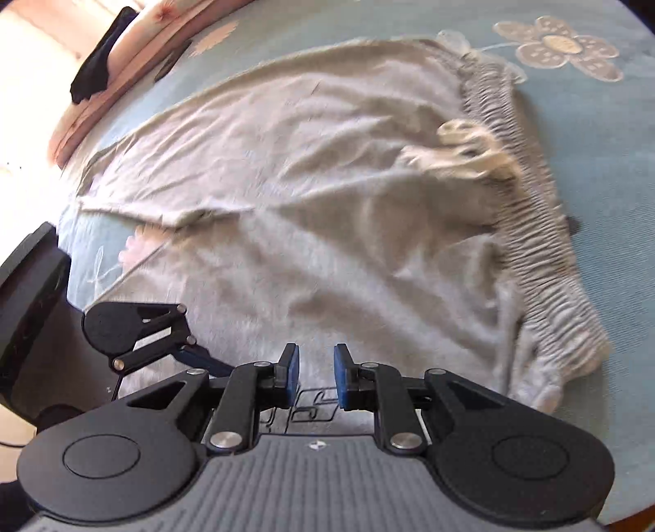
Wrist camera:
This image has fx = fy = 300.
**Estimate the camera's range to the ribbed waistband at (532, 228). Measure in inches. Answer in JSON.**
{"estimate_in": 6.0}

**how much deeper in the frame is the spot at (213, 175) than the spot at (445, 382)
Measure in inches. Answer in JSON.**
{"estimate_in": 9.5}

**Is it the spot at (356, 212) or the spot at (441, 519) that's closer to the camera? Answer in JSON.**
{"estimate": "spot at (441, 519)"}

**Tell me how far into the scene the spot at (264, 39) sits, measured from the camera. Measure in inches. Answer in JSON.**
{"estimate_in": 16.0}

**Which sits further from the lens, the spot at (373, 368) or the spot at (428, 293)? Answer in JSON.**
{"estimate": "spot at (428, 293)"}

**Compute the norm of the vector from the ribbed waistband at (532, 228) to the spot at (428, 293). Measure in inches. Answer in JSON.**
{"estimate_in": 3.2}

